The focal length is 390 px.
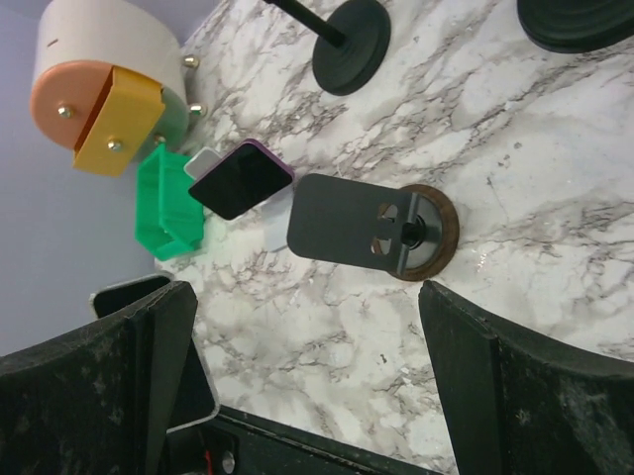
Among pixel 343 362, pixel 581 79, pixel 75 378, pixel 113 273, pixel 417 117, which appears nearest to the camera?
pixel 75 378

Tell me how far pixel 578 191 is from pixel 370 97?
0.779 feet

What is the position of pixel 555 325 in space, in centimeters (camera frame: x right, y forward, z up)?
(17.4, 28.4, -6.3)

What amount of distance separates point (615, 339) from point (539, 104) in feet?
0.605

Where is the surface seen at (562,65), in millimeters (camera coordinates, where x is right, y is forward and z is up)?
(189, 299, 136)

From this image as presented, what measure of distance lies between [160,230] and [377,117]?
0.484 meters

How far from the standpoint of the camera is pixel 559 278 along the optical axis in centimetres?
28.6

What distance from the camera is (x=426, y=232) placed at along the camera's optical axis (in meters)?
0.356

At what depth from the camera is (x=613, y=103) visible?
0.273m

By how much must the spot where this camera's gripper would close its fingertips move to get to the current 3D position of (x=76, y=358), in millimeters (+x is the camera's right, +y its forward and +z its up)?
(-44, -70, -5)

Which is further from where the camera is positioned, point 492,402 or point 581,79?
point 581,79

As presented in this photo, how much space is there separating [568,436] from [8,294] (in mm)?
865

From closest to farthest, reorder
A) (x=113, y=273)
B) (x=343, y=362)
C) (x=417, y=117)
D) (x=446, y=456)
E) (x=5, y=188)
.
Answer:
(x=446, y=456) < (x=417, y=117) < (x=343, y=362) < (x=5, y=188) < (x=113, y=273)

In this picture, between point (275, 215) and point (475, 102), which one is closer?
point (475, 102)

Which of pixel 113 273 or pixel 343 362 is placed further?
pixel 113 273

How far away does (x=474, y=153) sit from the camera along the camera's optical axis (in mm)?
343

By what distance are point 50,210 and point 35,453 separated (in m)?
0.833

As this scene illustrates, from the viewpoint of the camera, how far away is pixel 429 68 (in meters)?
0.384

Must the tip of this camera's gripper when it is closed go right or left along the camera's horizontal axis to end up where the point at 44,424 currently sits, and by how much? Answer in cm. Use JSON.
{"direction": "left", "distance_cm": 4.4}

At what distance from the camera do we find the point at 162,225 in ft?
2.032

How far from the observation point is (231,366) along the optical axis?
0.578 m

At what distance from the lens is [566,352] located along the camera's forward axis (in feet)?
0.256

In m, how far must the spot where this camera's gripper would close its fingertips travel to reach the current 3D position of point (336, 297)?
0.297

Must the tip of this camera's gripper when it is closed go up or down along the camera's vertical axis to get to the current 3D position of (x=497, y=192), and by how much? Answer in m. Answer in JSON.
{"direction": "up", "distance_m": 0.060}

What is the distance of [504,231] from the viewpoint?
317 mm

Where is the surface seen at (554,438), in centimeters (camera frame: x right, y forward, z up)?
(3.9, 6.3, -3.3)

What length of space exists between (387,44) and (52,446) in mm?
451
